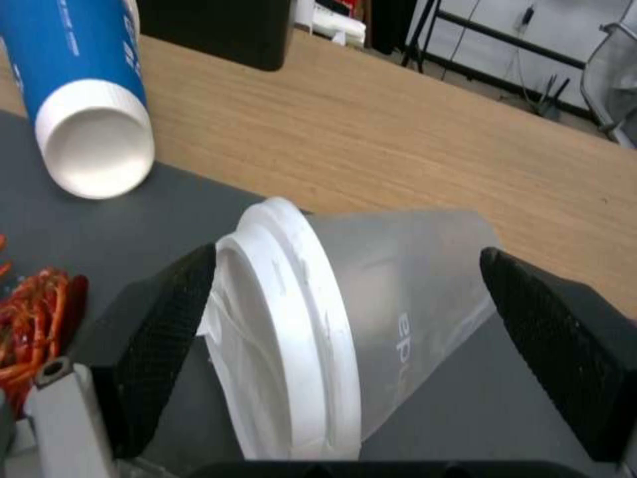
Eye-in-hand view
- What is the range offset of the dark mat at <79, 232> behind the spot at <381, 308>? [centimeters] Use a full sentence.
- The additional distance from the camera to the dark mat at <79, 232>, beyond the spot at <381, 308>, is 8.1 centimetres.
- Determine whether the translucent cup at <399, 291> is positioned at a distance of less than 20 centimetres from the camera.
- yes
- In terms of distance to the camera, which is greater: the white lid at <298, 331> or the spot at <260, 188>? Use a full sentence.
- Comparing the spot at <260, 188> and the white lid at <298, 331>, the more distant object is the spot at <260, 188>.
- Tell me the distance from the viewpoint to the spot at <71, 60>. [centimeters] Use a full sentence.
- The camera sees the spot at <71, 60> at a depth of 17.7 centimetres.
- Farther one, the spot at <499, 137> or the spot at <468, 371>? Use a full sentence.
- As for the spot at <499, 137> and the spot at <468, 371>, the farther away is the spot at <499, 137>.
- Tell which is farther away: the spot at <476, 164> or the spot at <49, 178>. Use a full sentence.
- Of the spot at <476, 164> and the spot at <49, 178>, the more remote from the camera is the spot at <476, 164>.
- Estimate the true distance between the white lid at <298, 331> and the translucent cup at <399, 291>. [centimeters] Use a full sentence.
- The actual distance between the white lid at <298, 331> and the translucent cup at <399, 291> is close to 4.7 centimetres.
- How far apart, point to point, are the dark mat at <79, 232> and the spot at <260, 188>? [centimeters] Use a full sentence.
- Measured in 3D, the distance from the dark mat at <79, 232> to the spot at <260, 188> is 11.7 centimetres.
